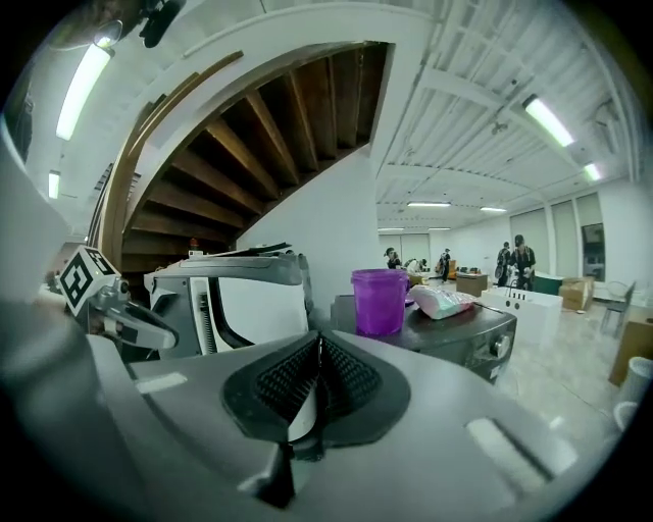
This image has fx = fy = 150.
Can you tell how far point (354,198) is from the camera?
Around 1.68 m.
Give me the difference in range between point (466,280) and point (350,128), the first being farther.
1.77 m more distance.
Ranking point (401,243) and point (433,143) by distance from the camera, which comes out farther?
Point (401,243), it's more distant.
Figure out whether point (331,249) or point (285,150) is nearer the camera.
Going with point (285,150).
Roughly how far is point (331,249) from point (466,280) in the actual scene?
About 3.83 m, straight-line.
